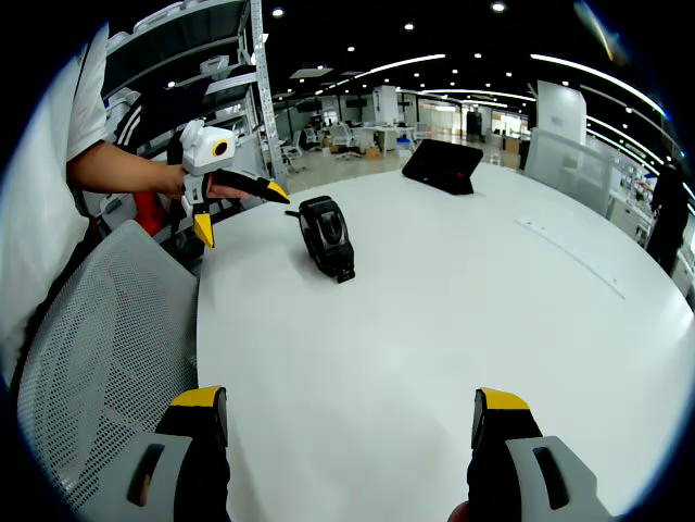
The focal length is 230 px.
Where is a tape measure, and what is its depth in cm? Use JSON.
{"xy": [328, 238], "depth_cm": 25.8}
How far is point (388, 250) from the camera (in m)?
0.32
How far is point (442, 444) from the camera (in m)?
0.12
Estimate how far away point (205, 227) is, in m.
0.25
